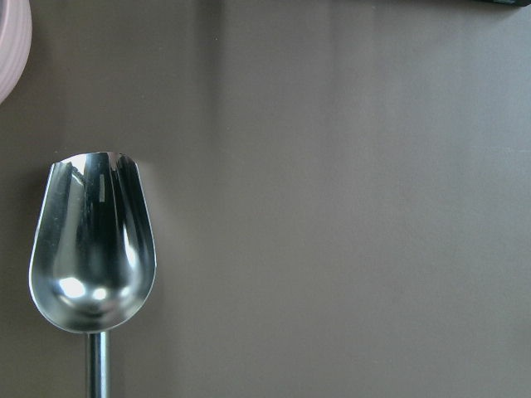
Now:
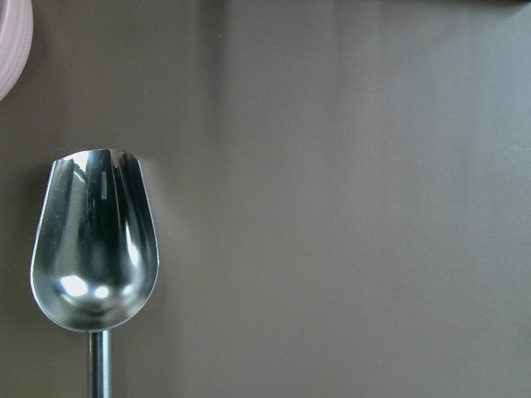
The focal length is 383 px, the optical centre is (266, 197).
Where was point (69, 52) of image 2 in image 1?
[67, 56]
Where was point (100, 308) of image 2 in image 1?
[98, 310]
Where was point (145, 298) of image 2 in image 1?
[143, 300]
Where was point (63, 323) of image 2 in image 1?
[61, 325]
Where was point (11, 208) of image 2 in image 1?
[9, 211]
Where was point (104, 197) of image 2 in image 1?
[102, 200]
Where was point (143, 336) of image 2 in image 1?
[140, 337]
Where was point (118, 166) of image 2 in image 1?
[116, 169]
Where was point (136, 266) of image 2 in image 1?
[134, 268]
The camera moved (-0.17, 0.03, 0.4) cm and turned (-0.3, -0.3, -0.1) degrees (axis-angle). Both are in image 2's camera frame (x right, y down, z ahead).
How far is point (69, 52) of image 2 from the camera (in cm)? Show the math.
Match in image 1: (67, 56)
Lens distortion: small
With the camera's turn undone = (67, 56) rotated by (0.3, 0.3, 0.1) degrees = (69, 54)
Shift in y = 54 - 52 = 2 px, too small to triangulate
Estimated depth ≈ 33.7 cm
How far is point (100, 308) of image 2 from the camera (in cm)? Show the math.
Match in image 1: (98, 310)
Lens distortion: small
With the camera's turn undone = (98, 310) rotated by (0.3, 0.3, 0.1) degrees = (100, 307)
Shift in y = 307 - 308 = -1 px, too small to triangulate
Estimated depth ≈ 31.0 cm
